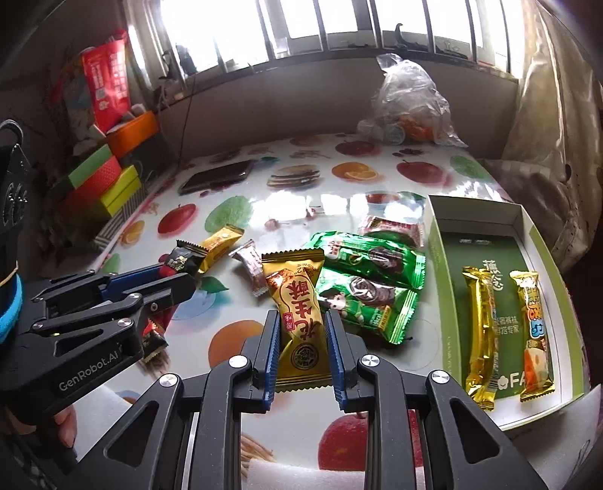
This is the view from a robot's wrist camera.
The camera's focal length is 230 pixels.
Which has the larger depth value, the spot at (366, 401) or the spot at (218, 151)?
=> Looks like the spot at (218, 151).
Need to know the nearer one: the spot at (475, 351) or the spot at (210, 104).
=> The spot at (475, 351) is closer to the camera.
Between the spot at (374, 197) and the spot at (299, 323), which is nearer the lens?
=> The spot at (299, 323).
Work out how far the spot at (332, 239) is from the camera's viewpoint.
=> Its depth is about 10 inches.
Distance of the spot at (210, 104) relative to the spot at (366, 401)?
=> Roughly 28 inches.
